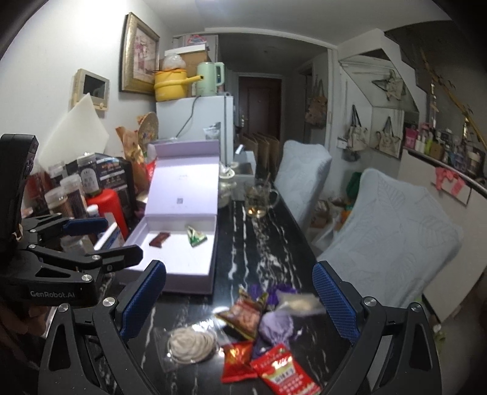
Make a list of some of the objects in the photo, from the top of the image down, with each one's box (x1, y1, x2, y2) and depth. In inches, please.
- light green electric kettle: [196, 62, 225, 96], 39.2 in
- yellow pot: [154, 69, 203, 102], 36.0 in
- brown snack packet: [116, 126, 150, 193], 19.3 in
- lavender cardboard box: [117, 140, 219, 294], 21.3 in
- light blue covered chair: [275, 140, 332, 232], 33.1 in
- red snack packet: [146, 160, 156, 182], 27.1 in
- glass tea cup: [244, 179, 280, 218], 22.8 in
- red plastic bottle: [86, 189, 128, 240], 16.1 in
- green wrapped candy: [187, 226, 207, 247], 19.2 in
- purple wrapped candy: [247, 284, 264, 300], 14.0 in
- brown snack packet: [215, 288, 268, 340], 10.3 in
- purple wrapped candy: [258, 311, 294, 348], 9.8 in
- purple wrapped candy: [252, 334, 273, 360], 9.6 in

